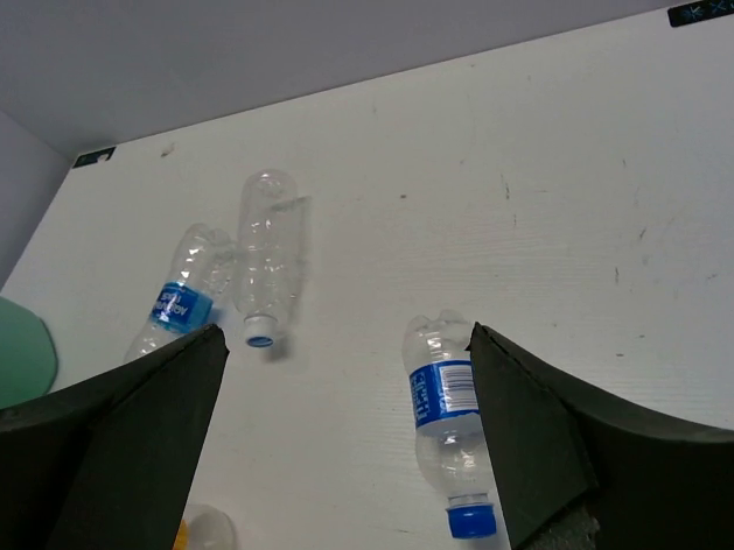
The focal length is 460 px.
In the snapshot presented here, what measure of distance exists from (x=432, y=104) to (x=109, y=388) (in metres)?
0.542

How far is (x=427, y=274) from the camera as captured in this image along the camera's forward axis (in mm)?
444

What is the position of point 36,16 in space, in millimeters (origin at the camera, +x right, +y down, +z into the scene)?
(-458, -358, 635)

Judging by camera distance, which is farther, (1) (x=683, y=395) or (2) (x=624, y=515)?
(1) (x=683, y=395)

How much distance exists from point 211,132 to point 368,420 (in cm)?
55.5

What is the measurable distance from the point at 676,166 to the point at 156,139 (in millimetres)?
768

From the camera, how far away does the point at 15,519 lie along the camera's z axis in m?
0.063

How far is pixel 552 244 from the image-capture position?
0.407 meters

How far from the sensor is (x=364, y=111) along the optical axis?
606 millimetres

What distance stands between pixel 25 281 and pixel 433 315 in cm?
70.7

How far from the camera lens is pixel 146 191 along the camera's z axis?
2.392 feet

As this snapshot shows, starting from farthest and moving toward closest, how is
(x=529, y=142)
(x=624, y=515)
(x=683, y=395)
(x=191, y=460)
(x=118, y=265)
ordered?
(x=118, y=265) → (x=529, y=142) → (x=683, y=395) → (x=191, y=460) → (x=624, y=515)

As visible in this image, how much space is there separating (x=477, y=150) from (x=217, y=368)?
0.424 meters

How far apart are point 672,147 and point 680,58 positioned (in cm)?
11.5

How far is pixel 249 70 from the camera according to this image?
0.659 m

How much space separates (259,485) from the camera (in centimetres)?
40.2

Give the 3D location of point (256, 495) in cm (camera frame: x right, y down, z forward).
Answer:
(-9.8, 19.6, 39.9)

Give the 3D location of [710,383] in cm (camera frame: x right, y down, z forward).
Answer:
(23.6, 7.5, 30.9)

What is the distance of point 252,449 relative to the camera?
0.424 m

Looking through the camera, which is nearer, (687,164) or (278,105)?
(687,164)

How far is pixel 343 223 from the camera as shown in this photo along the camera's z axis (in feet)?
1.714

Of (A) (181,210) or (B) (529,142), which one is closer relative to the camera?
(B) (529,142)

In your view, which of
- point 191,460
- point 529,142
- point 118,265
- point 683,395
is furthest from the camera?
point 118,265
